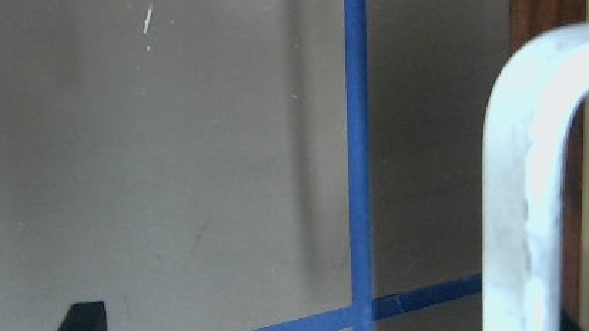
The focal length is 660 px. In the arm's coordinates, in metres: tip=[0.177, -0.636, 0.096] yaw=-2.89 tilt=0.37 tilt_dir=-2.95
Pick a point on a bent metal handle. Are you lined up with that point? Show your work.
Bent metal handle: at (535, 201)
Spot straight below the gripper: (191, 193)
Offset right in the image ≈ 0.033 m
Offset up in the image ≈ 0.035 m
Image right, in the arm's axes = (cos(yaw), sin(yaw)) = (cos(-2.89), sin(-2.89)) = (-0.969, -0.249)
Image up, in the arm's axes = (-sin(yaw), cos(yaw)) = (0.249, -0.969)
Move = offset right × image right + offset up × image up = 0.033 × (-0.969, -0.249) + 0.035 × (0.249, -0.969) = (-0.023, -0.042) m
Target = tip + move = (0.177, -0.636) + (-0.023, -0.042) = (0.154, -0.678) m
Length of the move = √((-0.023)² + (-0.042)²) = 0.048 m
Lined up (within 0.02 m)? 0.048 ≥ 0.02, so no
